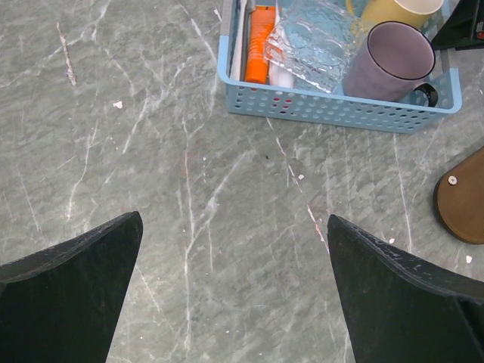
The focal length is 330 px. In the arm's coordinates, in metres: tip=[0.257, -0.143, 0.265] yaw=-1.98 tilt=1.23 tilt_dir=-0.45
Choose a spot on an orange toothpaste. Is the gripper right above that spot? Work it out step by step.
Orange toothpaste: pixel (260, 44)
Where the gripper would land: (214, 268)
Offset right in the picture: about 0.048 m
Offset up in the picture: about 0.299 m
Picture right, in the arm's axes = (cos(yaw), sin(yaw)) = (cos(-1.98), sin(-1.98)) = (-0.398, -0.917)
Picture up, in the arm's axes = (-sin(yaw), cos(yaw)) = (0.917, -0.398)
Move = offset right * picture right + offset up * picture up = 0.048 * (-0.398, -0.917) + 0.299 * (0.917, -0.398) = (0.255, -0.163) m
Goal = tip + move = (0.257, -0.143) + (0.255, -0.163) = (0.512, -0.306) m
Distance to move = sqrt(0.255^2 + (-0.163)^2) = 0.303 m
Lined up (within 0.02 m)? 0.303 >= 0.02, so no
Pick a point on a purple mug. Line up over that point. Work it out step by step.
Purple mug: pixel (389, 61)
Where the gripper would land: (214, 268)
Offset right in the picture: about 0.212 m
Offset up in the picture: about 0.260 m
Picture right, in the arm's axes = (cos(yaw), sin(yaw)) = (cos(-1.98), sin(-1.98)) = (-0.398, -0.917)
Picture up, in the arm's axes = (-sin(yaw), cos(yaw)) = (0.917, -0.398)
Move = offset right * picture right + offset up * picture up = 0.212 * (-0.398, -0.917) + 0.260 * (0.917, -0.398) = (0.154, -0.298) m
Goal = tip + move = (0.257, -0.143) + (0.154, -0.298) = (0.411, -0.441) m
Distance to move = sqrt(0.154^2 + (-0.298)^2) = 0.335 m
Lined up to begin with (within 0.02 m)? 0.335 >= 0.02, so no
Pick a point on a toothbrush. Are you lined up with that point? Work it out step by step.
Toothbrush: pixel (240, 41)
Where the gripper would land: (214, 268)
Offset right in the picture: about 0.022 m
Offset up in the picture: about 0.307 m
Picture right, in the arm's axes = (cos(yaw), sin(yaw)) = (cos(-1.98), sin(-1.98)) = (-0.398, -0.917)
Picture up, in the arm's axes = (-sin(yaw), cos(yaw)) = (0.917, -0.398)
Move = offset right * picture right + offset up * picture up = 0.022 * (-0.398, -0.917) + 0.307 * (0.917, -0.398) = (0.273, -0.142) m
Goal = tip + move = (0.257, -0.143) + (0.273, -0.142) = (0.530, -0.285) m
Distance to move = sqrt(0.273^2 + (-0.142)^2) = 0.308 m
Lined up (within 0.02 m)? 0.308 >= 0.02, so no
